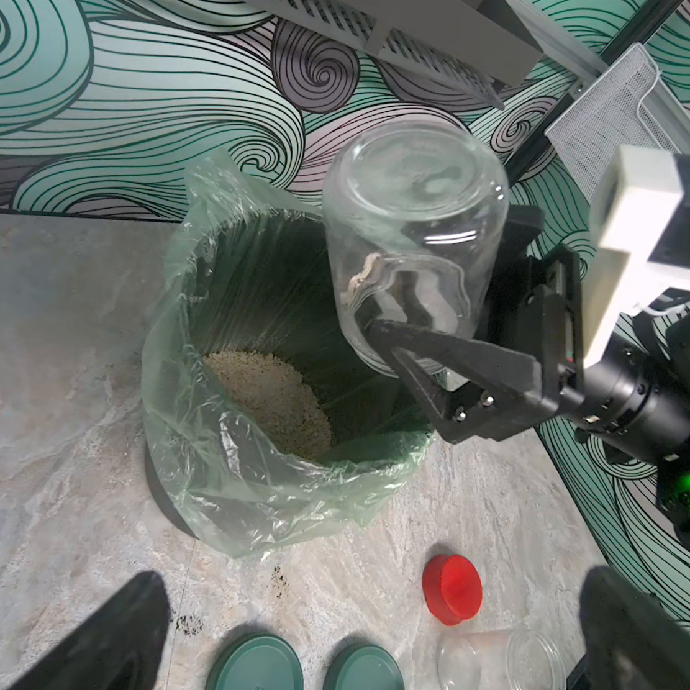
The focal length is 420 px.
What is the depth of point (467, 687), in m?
0.468
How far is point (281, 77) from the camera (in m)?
0.500
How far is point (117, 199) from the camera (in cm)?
53.4
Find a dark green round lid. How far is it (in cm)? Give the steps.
Location: (254, 677)
Edge pixels: (210, 672), (301, 672)
Size in pixels = 301 - 210 = 91 px
True size ~ 8.1 cm
Depth = focal length * true size / size in pixels = 420 * 8.1 / 91 = 37.4 cm
